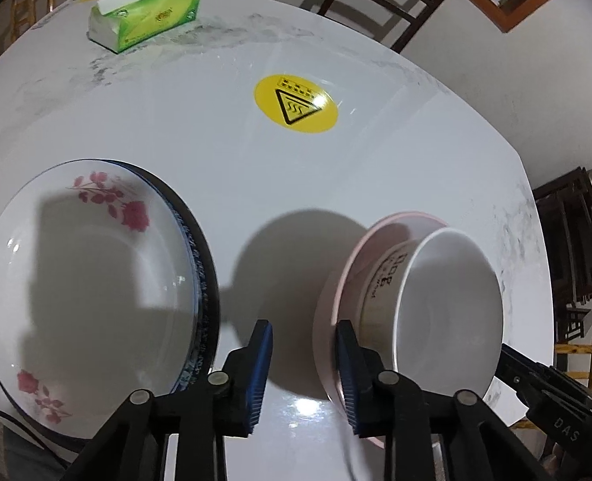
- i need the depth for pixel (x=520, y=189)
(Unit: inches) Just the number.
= 19
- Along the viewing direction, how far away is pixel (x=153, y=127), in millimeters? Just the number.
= 198
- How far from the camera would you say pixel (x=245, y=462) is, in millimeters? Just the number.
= 141
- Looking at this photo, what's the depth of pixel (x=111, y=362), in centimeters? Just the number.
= 13
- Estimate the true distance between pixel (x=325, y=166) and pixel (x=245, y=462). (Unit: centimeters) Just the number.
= 26
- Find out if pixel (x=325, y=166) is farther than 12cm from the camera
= yes
